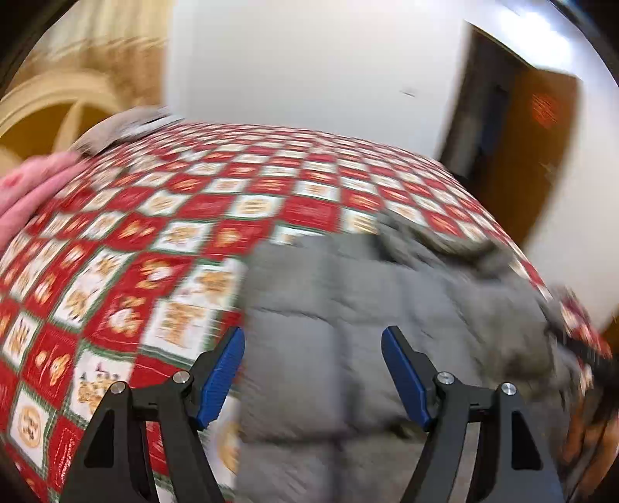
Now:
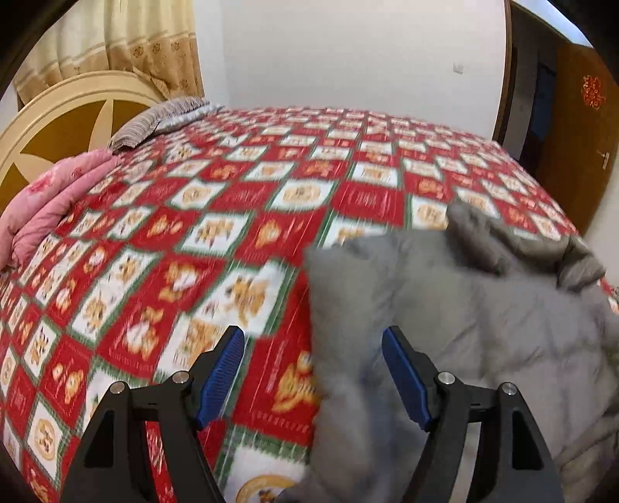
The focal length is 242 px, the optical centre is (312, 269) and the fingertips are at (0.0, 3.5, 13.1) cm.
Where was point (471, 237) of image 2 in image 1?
[390, 238]
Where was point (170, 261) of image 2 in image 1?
[145, 258]
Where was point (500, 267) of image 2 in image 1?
[421, 262]
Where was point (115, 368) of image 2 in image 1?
[101, 348]
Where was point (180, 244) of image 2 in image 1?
[153, 245]
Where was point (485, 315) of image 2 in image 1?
[408, 300]
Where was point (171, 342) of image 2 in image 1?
[153, 322]
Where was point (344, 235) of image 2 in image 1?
[290, 239]
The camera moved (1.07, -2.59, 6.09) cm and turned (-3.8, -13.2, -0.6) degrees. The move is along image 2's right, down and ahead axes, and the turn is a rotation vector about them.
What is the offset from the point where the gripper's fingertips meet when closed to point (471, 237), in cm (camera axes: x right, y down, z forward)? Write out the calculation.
Same point in image 1: (390, 238)
Lens distortion: too large to triangulate
Depth ≈ 20.8 cm
Right of the camera ≈ 16.2 cm
Down from the camera ≈ -3.3 cm
Offset = (right, down, depth) − fingertips = (16.2, -3.3, 20.8) − (0.0, 3.5, 13.1) = (16.2, -6.8, 7.7) cm
Between the fingers? no
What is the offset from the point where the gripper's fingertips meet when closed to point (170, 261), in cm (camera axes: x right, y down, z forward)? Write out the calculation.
Same point in image 1: (145, 258)
Lens distortion: too large to triangulate
Depth ≈ 24.7 cm
Right of the camera ≈ -16.5 cm
Down from the camera ≈ -0.9 cm
Offset = (right, down, depth) − fingertips = (-16.5, -0.9, 24.7) − (0.0, 3.5, 13.1) = (-16.5, -4.4, 11.6) cm
Between the fingers? no
